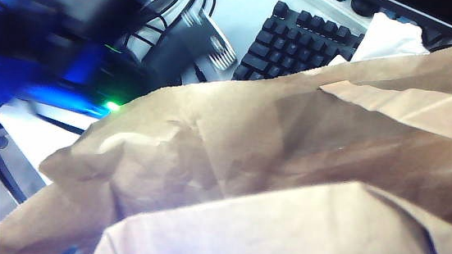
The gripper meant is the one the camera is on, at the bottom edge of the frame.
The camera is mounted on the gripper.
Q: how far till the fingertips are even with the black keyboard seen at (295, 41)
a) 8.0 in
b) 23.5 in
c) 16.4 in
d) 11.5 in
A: c)
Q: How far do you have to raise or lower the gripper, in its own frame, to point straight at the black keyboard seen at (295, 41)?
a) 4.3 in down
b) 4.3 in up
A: a)
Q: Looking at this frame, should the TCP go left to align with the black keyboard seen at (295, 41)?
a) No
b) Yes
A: a)
